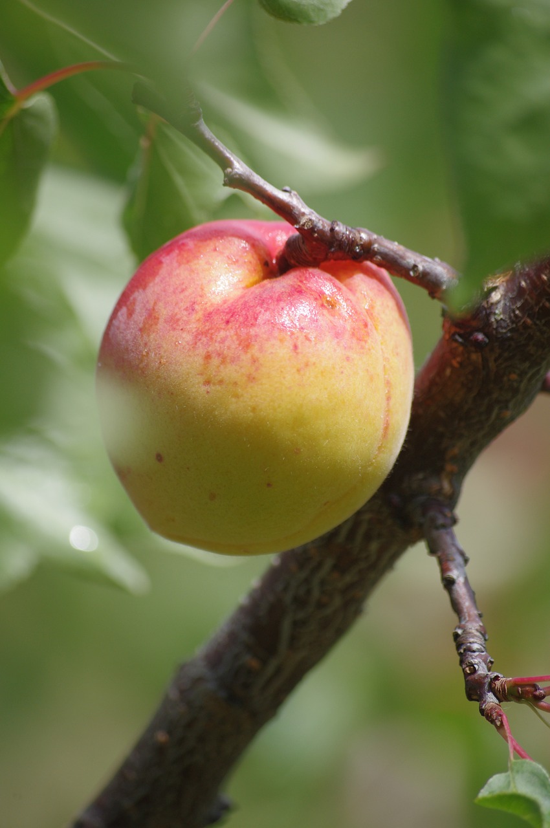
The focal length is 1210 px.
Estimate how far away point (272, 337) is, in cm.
16.5
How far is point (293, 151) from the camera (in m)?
0.27
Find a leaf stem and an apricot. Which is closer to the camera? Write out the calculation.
Leaf stem: at (66, 74), depth ~ 20.2 cm
Apricot: at (253, 389), depth ~ 16.5 cm
Depths: 16.5 < 20.2
Closer: apricot
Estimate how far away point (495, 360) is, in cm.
19.2
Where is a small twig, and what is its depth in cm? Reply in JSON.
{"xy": [296, 211], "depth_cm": 17.1}
